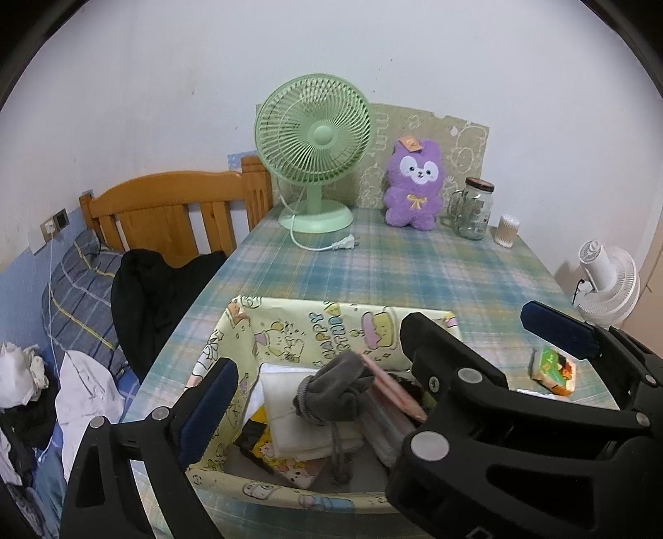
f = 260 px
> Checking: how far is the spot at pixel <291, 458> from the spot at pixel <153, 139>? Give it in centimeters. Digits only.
89
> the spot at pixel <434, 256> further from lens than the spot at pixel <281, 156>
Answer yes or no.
Yes
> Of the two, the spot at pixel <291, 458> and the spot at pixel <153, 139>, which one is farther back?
spot at pixel <153, 139>
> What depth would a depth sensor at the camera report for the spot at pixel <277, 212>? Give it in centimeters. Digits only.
61
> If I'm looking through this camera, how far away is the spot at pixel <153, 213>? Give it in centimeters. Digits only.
69
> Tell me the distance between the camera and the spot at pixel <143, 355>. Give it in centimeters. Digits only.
54
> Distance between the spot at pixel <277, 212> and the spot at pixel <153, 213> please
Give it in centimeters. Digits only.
49
